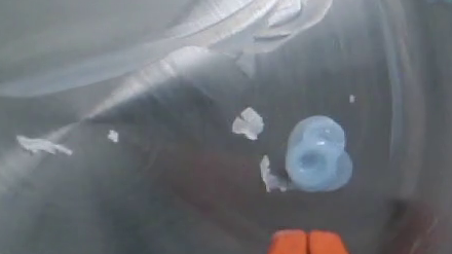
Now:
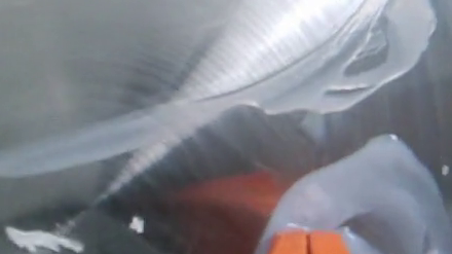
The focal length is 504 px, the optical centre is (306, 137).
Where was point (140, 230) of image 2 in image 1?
[115, 140]
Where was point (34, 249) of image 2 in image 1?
[36, 151]
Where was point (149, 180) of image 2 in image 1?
[123, 102]
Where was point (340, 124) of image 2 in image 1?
[267, 61]
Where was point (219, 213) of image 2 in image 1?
[177, 129]
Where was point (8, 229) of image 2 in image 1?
[18, 137]
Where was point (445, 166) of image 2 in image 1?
[351, 95]
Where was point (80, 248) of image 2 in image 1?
[71, 152]
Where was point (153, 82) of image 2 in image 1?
[124, 28]
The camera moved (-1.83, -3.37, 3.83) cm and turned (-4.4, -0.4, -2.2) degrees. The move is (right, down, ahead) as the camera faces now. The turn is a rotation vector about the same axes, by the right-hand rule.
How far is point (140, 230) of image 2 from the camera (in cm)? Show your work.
In image 1: (115, 140)
Lens distortion: small
With the camera's turn undone = (115, 140) rotated by (4.4, 0.4, 2.2) degrees = (119, 94)
Shift in y = 94 - 230 = -136 px
Pixels from centre = 94 - 137 = -43 px
Depth = (focal length * move down - pixels from centre * move ahead) / shift = (504 * (-3.37) - (-43) * 3.83) / (-136) = (-1698.48 - (-164.69)) / (-136) = -1533.79 / (-136) = 11.3 cm
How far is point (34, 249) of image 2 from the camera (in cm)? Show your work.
In image 1: (36, 151)
Lens distortion: small
With the camera's turn undone = (36, 151) rotated by (4.4, 0.4, 2.2) degrees = (40, 102)
Shift in y = 102 - 249 = -147 px
Pixels from centre = 102 - 137 = -35 px
Depth = (focal length * move down - pixels from centre * move ahead) / shift = (504 * (-3.37) - (-35) * 3.83) / (-147) = (-1698.48 - (-134.05)) / (-147) = -1564.43 / (-147) = 10.6 cm
